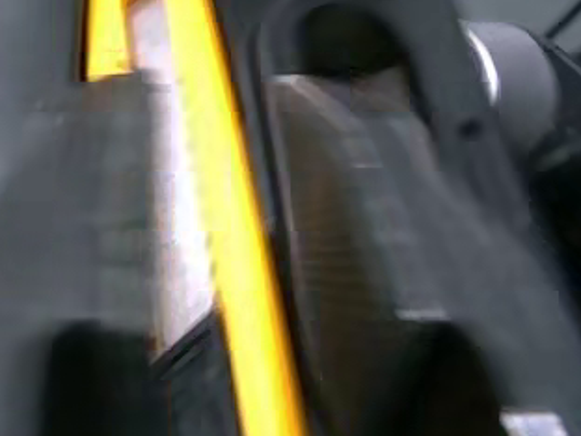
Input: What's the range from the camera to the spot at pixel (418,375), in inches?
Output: 2.7 in
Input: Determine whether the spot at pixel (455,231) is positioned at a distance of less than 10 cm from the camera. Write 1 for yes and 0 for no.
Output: 1
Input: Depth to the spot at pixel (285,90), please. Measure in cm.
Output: 9.4 cm
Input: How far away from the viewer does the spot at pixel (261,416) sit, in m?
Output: 0.108 m
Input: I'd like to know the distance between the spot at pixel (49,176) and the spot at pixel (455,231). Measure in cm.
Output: 3.7 cm
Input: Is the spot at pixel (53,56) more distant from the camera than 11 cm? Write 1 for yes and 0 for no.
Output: 1
